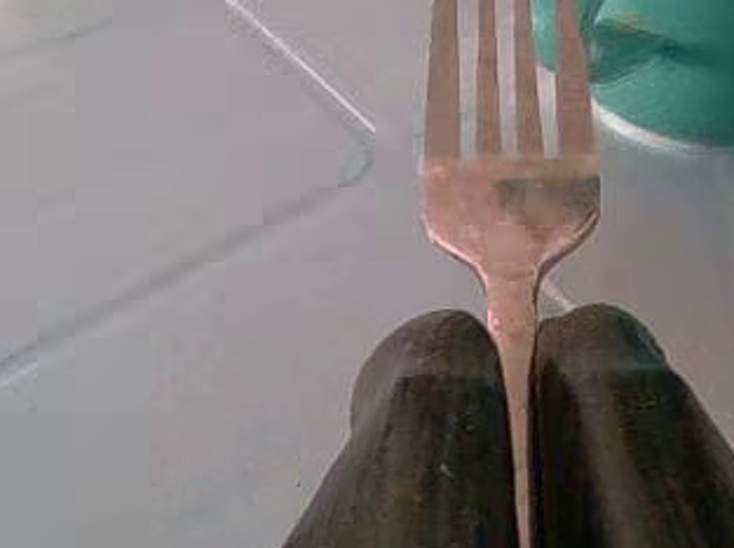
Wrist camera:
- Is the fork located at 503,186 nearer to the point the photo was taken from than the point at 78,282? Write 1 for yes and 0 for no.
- 1
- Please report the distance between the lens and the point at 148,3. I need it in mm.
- Approximately 277 millimetres.
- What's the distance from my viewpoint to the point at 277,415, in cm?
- It's 15.4 centimetres away.
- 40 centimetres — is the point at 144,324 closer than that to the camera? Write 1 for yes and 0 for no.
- 1
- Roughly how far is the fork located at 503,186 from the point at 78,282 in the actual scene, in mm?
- About 96 millimetres, straight-line.
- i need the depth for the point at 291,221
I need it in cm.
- It's 19.3 centimetres away.
